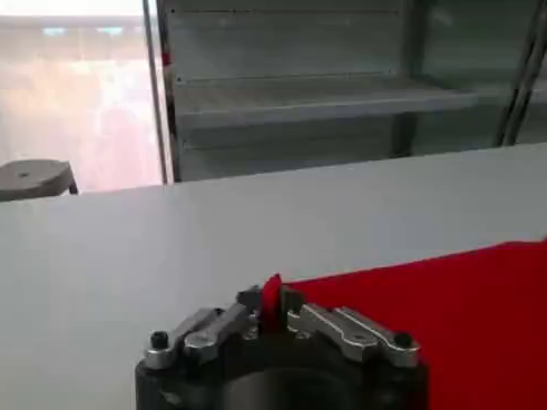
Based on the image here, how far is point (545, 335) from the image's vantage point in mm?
207

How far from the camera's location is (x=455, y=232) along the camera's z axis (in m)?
0.307

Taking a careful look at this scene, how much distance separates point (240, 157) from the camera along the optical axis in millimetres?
1335

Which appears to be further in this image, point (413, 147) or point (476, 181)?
point (413, 147)

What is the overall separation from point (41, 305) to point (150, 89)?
1.256 meters

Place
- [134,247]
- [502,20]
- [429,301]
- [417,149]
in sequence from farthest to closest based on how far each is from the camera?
[417,149] → [502,20] → [134,247] → [429,301]

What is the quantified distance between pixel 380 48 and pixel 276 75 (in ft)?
1.315

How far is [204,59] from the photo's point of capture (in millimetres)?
1174

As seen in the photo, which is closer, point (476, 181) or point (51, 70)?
point (476, 181)

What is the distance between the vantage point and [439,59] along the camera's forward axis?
51.93 inches

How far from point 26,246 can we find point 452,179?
1.332 feet

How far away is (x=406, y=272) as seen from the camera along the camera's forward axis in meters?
0.247

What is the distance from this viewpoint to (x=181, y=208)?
0.326 meters

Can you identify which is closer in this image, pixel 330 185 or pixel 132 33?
pixel 330 185

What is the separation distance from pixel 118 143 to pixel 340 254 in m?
1.311

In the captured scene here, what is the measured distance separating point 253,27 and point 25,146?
0.937 metres

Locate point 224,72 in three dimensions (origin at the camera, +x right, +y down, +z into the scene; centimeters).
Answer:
(-16.5, -43.9, 121.8)

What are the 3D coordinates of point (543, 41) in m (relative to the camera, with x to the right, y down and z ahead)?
(0.693, -0.421, 1.000)

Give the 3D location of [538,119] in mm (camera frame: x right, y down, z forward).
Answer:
(1187, -382, 1732)

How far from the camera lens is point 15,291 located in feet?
0.721

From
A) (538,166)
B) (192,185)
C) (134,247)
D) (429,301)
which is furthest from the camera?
(538,166)

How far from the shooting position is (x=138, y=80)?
1.305m

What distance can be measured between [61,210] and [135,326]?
0.569ft
